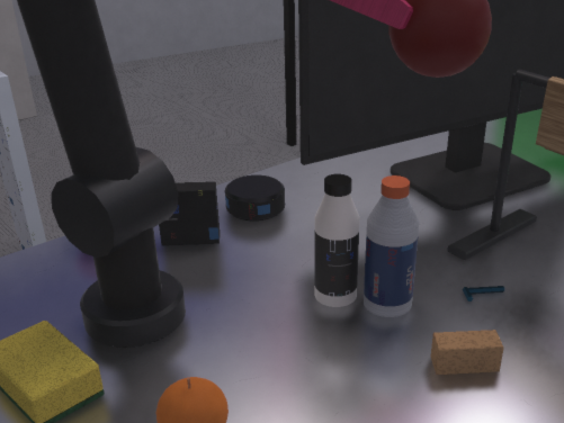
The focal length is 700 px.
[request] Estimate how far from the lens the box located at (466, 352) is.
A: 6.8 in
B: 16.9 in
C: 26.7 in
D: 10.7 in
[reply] C
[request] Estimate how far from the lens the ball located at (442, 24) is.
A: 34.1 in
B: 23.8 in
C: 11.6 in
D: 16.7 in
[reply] D
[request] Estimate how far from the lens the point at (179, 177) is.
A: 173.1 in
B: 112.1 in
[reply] B
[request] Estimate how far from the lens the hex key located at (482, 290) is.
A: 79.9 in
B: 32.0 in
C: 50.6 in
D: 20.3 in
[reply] B
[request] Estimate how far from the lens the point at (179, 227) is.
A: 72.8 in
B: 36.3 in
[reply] B
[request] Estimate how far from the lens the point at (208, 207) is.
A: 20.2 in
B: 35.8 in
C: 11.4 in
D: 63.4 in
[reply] B
